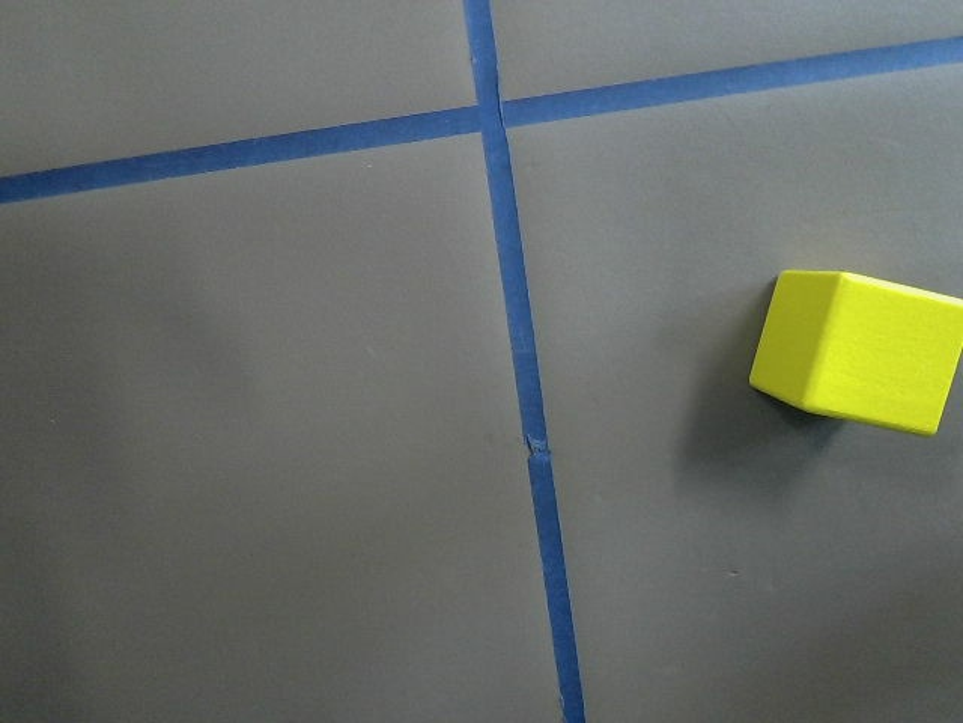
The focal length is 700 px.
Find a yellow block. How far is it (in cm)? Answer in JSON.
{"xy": [858, 347], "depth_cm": 23.8}
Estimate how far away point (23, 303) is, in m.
0.277
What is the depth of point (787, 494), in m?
0.298
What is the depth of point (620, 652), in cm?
30.8
